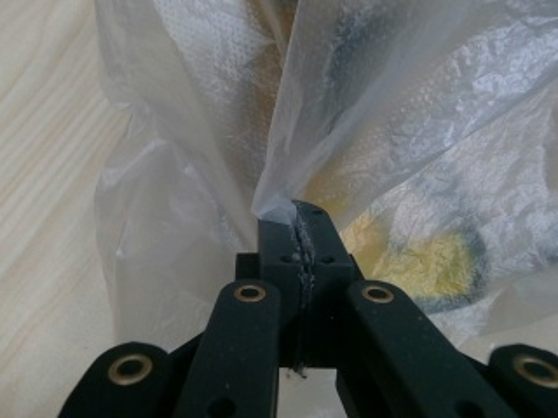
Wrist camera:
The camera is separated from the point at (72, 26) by 0.22 m.
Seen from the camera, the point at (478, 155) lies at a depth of 0.20 m.
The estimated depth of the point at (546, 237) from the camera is 0.20 m.
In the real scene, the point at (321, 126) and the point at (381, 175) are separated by 0.05 m, point to point.
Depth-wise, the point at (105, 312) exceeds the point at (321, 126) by 0.03 m.
